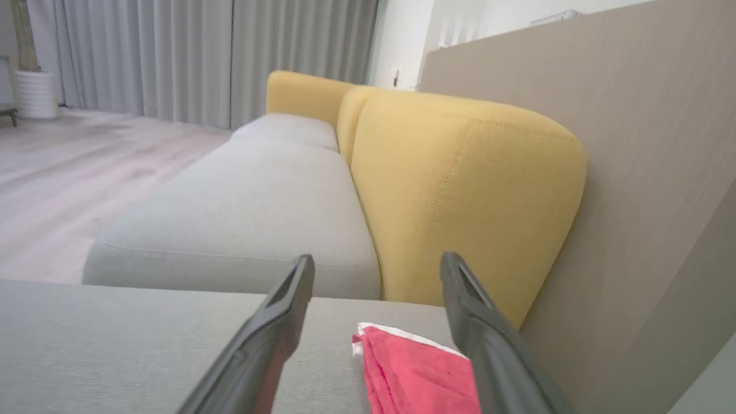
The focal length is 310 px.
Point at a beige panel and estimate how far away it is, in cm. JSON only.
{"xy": [633, 174], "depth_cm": 50.6}
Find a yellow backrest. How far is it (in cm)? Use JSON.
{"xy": [467, 193], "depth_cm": 53.3}
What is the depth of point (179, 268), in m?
0.573
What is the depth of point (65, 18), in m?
2.790
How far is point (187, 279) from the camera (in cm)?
57.4
